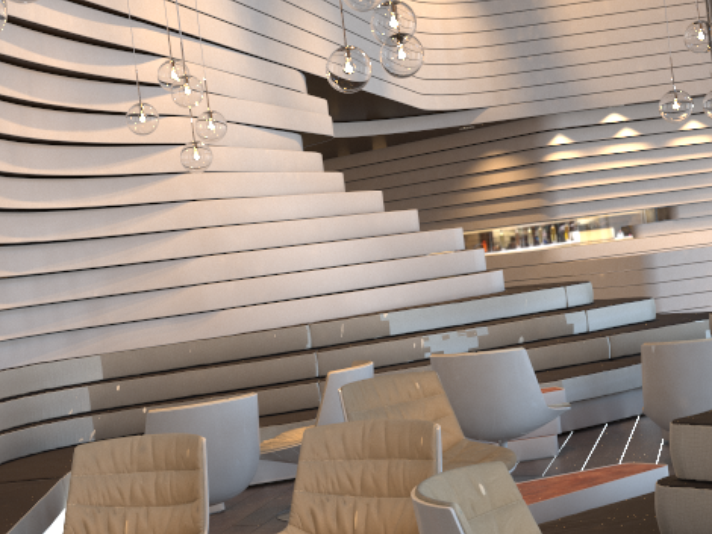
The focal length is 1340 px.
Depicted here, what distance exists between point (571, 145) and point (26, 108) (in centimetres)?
1045

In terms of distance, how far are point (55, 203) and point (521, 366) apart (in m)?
2.83

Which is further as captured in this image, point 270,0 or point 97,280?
point 270,0

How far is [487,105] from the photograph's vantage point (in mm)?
16122

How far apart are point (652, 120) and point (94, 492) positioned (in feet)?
42.4

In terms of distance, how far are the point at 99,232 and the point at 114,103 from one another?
78 cm

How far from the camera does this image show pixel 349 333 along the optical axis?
9.01 metres

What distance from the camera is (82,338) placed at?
8213 mm

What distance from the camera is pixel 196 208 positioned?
28.1 ft

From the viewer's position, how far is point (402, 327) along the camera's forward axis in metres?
9.22

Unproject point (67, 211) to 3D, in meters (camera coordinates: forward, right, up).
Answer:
(7.86, -1.71, 0.33)

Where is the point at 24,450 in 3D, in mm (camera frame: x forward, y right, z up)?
(7756, -1950, -1080)

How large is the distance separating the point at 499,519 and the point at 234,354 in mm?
5333

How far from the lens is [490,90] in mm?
16129

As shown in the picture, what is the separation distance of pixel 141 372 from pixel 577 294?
349 centimetres

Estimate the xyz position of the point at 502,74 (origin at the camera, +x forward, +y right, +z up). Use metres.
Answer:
(16.21, 1.75, 2.30)

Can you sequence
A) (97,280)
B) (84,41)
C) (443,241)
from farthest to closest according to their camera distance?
1. (443,241)
2. (97,280)
3. (84,41)

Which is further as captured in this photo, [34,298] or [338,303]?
[338,303]

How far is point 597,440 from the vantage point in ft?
27.5

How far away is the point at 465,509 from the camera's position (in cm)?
336

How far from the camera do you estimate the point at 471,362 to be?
685 cm

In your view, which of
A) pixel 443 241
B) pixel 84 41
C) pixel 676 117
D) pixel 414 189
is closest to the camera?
pixel 676 117

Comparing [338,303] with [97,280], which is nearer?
[97,280]
